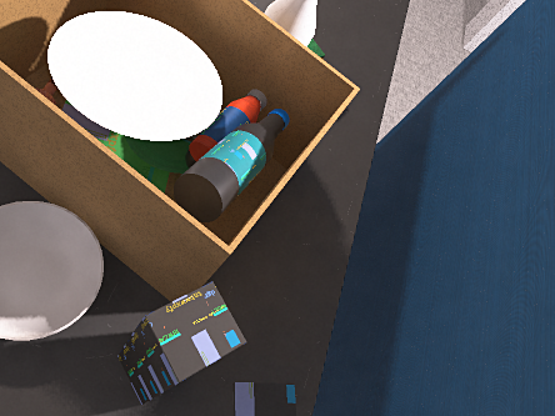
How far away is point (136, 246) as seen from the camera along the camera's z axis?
62.4 centimetres

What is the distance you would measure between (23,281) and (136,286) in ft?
0.463

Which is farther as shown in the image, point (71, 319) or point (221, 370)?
point (221, 370)

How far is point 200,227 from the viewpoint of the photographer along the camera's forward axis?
1.669ft

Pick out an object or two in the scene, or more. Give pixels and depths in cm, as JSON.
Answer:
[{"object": "box", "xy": [179, 341], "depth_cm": 46.4}, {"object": "bottle", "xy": [229, 121], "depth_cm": 67.4}, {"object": "plate", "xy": [135, 75], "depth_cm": 62.4}, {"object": "bowl", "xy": [25, 270], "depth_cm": 63.1}]

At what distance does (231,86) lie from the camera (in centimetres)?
78.6

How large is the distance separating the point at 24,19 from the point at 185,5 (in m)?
0.215

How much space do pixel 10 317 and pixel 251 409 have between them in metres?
0.319

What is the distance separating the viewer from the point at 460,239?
1148 millimetres

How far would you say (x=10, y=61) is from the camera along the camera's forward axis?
68.0 centimetres

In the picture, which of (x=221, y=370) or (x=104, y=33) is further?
(x=221, y=370)

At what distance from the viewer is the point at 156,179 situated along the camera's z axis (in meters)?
0.734

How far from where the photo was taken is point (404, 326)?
119.9cm

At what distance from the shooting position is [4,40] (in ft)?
2.090

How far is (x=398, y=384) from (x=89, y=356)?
713mm

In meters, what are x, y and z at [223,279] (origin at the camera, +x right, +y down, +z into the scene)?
(-0.077, 0.100, 0.733)

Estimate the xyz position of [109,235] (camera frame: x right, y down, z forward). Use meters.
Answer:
(-0.214, 0.035, 0.647)
